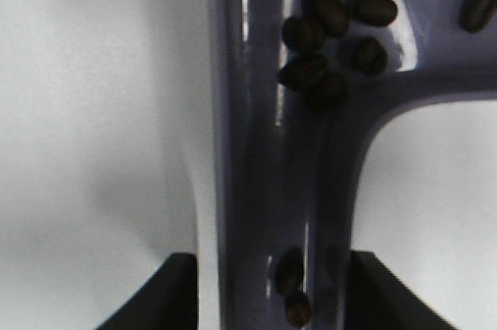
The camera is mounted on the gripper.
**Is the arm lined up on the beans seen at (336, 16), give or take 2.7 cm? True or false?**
False

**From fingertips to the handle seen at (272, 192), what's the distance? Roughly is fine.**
approx 1 in

